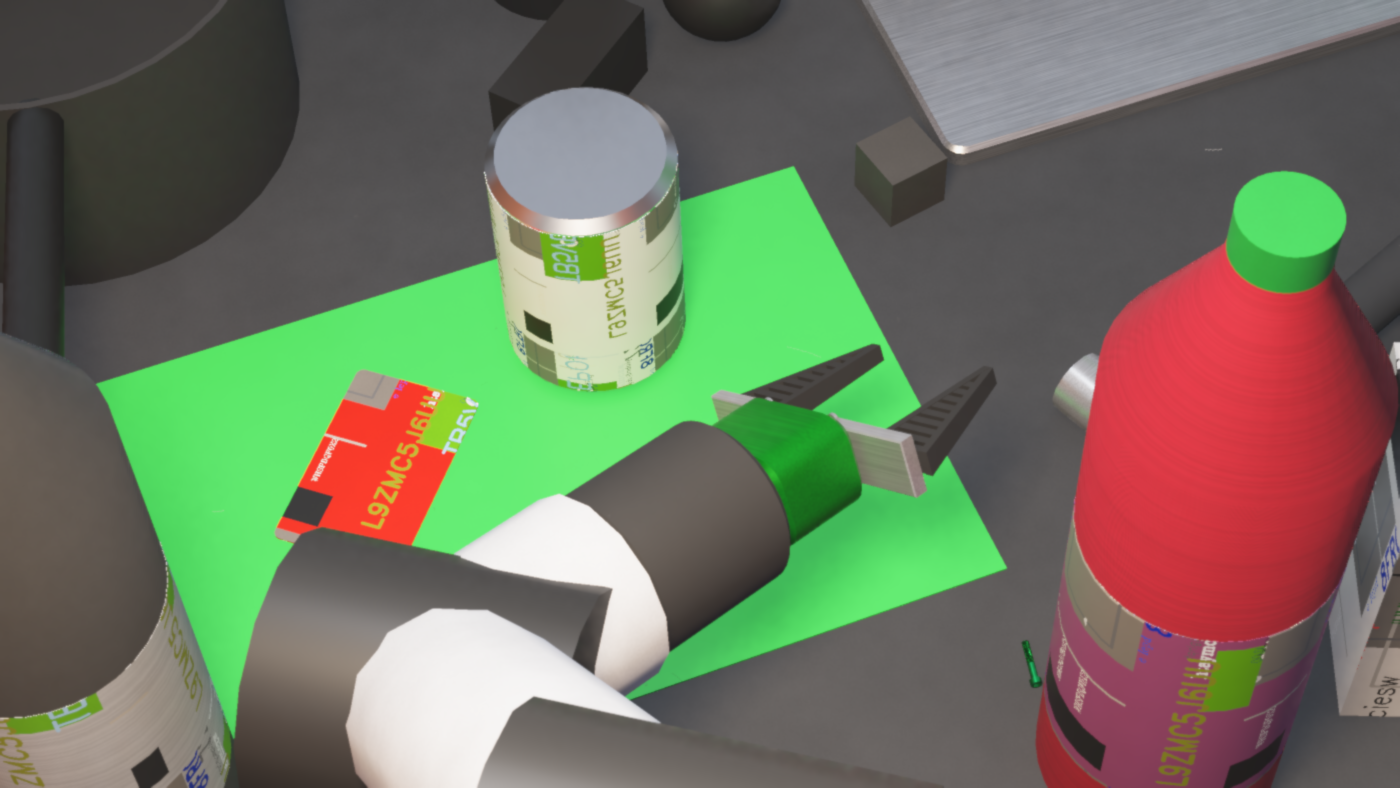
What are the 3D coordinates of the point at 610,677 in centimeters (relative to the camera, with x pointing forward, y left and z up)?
(82.0, 2.9, -9.0)

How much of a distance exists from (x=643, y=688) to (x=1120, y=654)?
0.699ft

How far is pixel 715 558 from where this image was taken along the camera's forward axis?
33.14 inches

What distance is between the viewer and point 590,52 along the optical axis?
110.4cm

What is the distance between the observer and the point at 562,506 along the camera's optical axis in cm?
83.5

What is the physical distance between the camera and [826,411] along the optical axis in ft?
3.414

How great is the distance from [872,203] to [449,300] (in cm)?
18.5

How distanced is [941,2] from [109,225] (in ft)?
1.245

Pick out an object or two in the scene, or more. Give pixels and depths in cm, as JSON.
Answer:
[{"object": "block", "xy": [900, 171], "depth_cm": 107.8}, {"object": "card", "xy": [379, 460], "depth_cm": 103.2}]

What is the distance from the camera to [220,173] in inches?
42.54

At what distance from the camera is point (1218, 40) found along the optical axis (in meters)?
1.137

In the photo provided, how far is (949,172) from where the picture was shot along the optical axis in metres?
1.113

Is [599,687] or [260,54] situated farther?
[260,54]

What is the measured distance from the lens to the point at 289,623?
2.568 feet

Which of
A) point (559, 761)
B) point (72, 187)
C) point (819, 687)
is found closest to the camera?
point (559, 761)

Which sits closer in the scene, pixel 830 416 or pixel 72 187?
pixel 830 416

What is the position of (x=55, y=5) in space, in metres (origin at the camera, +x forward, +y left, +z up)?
(1.179, 0.296, 0.178)

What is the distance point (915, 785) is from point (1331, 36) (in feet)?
2.131
